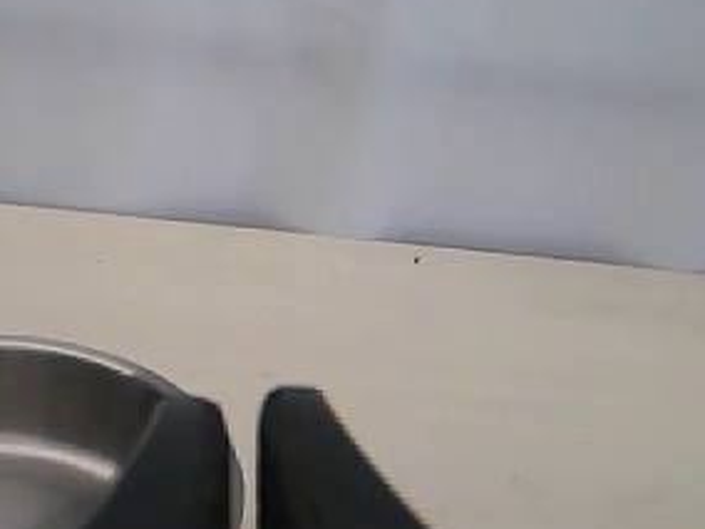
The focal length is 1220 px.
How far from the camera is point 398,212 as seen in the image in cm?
73.4

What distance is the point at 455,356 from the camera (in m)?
0.63

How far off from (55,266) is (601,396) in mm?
285

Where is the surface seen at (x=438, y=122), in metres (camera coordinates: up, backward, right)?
(0.081, -0.709, 0.049)

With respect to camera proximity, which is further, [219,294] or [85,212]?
[85,212]

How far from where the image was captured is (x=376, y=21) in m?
0.68

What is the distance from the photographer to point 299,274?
682 millimetres

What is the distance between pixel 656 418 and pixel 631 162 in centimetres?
18.3

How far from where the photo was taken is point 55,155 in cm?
69.6

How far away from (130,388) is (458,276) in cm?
27.7

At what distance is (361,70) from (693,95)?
186mm

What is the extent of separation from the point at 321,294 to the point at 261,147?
100mm

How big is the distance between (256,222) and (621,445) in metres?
0.25

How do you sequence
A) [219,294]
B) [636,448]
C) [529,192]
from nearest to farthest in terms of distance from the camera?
[636,448]
[219,294]
[529,192]

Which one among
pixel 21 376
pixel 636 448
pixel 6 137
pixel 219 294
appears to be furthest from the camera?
pixel 6 137

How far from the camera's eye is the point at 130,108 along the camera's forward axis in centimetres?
68.6

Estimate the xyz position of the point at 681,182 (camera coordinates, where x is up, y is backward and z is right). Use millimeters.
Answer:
(48, -740, 188)

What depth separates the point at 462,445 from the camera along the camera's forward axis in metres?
0.55

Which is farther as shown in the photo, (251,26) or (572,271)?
(572,271)

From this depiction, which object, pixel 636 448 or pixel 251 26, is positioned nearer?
pixel 636 448

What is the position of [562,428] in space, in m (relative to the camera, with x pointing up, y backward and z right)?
(-0.074, -0.583, 0.094)

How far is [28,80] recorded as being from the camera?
0.67 metres

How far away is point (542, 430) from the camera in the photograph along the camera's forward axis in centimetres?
57.7
